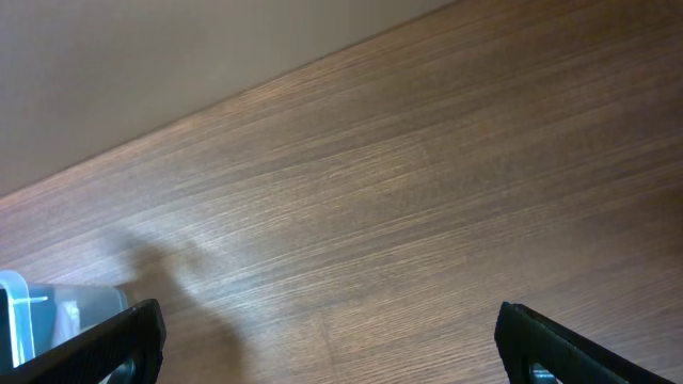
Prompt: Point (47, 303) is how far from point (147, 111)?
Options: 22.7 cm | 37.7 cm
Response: 22.7 cm

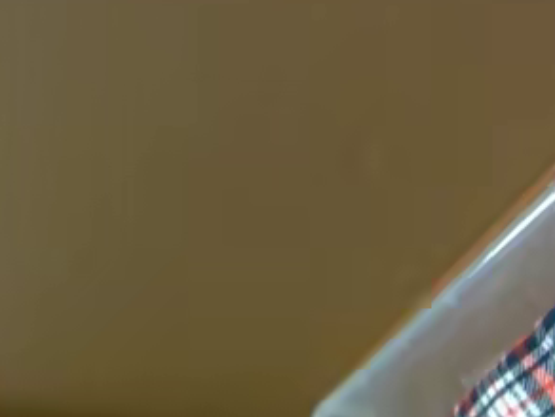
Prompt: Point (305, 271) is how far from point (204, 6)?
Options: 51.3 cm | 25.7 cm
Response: 25.7 cm

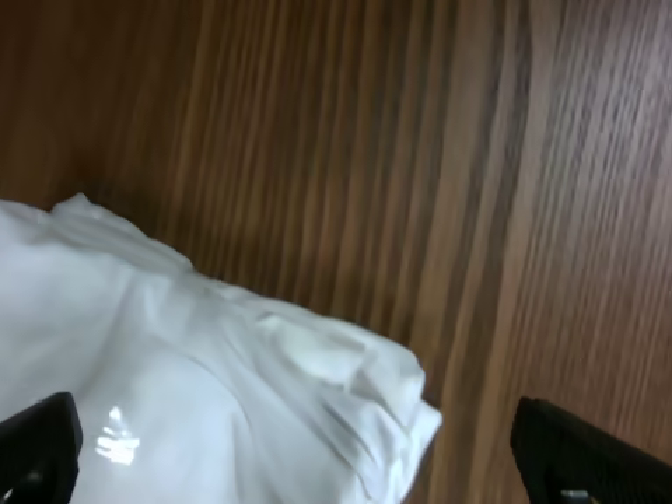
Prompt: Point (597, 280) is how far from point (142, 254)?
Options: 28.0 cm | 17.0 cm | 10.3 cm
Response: 17.0 cm

